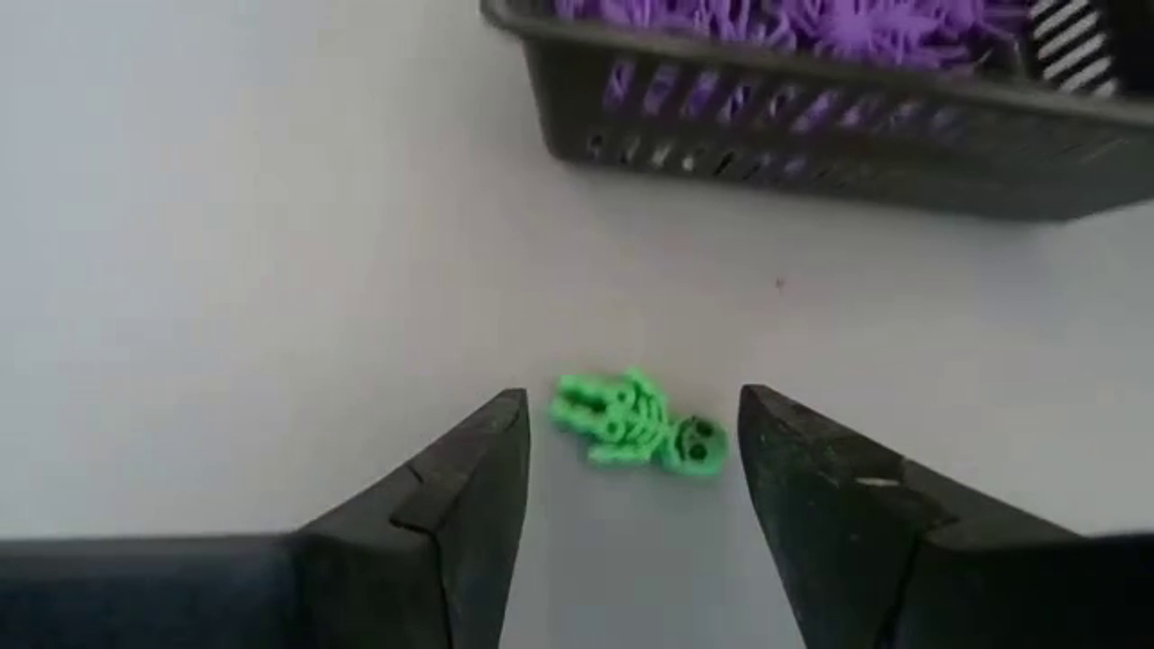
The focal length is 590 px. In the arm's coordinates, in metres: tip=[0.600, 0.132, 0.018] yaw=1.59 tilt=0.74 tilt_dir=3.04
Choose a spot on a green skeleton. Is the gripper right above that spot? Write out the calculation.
Green skeleton: at (639, 428)
Spot straight below the gripper: (624, 431)
Gap right in the picture ≈ 0.003 m
Gap up in the picture ≈ 0.001 m
Picture right, in the arm's axes = (cos(yaw), sin(yaw)) = (cos(1.59), sin(1.59)) = (-0.019, 1.000)
Picture up, in the arm's axes = (-sin(yaw), cos(yaw)) = (-1.000, -0.019)
Move = gap right × picture right + gap up × picture up = 0.003 × (-0.019, 1.000) + 0.001 × (-1.000, -0.019) = (-0.001, 0.003) m
Goal = tip + move = (0.600, 0.132) + (-0.001, 0.003) = (0.599, 0.135) m
Length of the move = √((-0.001)² + 0.003²) = 0.003 m
Lined up (within 0.02 m)? 0.003 < 0.02, so yes
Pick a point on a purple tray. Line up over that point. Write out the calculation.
Purple tray: at (848, 91)
Spot straight below the gripper: (624, 431)
Gap right in the picture ≈ 0.029 m
Gap up in the picture ≈ 0.046 m
Picture right, in the arm's axes = (cos(yaw), sin(yaw)) = (cos(1.59), sin(1.59)) = (-0.019, 1.000)
Picture up, in the arm's axes = (-sin(yaw), cos(yaw)) = (-1.000, -0.019)
Move = gap right × picture right + gap up × picture up = 0.029 × (-0.019, 1.000) + 0.046 × (-1.000, -0.019) = (-0.047, 0.028) m
Goal = tip + move = (0.600, 0.132) + (-0.047, 0.028) = (0.553, 0.160) m
Length of the move = √((-0.047)² + 0.028²) = 0.055 m
Lined up already (within 0.02 m)? 0.055 ≥ 0.02, so no
